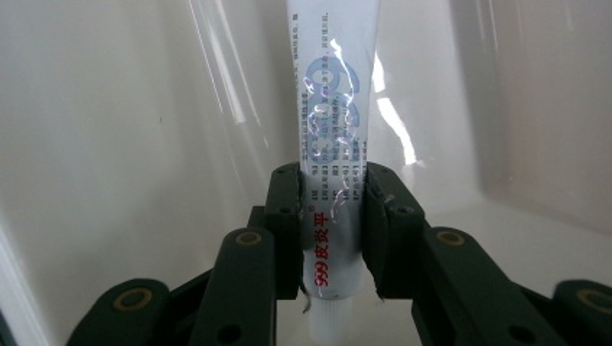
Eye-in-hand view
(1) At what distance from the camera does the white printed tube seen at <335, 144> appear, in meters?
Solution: 0.088 m
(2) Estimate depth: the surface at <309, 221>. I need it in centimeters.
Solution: 9.4 cm
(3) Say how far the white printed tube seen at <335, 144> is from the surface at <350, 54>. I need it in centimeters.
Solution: 2.4 cm
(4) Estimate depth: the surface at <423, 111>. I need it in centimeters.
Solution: 16.8 cm
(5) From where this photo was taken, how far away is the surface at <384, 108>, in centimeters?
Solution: 16.8 cm
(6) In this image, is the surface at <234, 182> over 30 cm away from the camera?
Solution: no
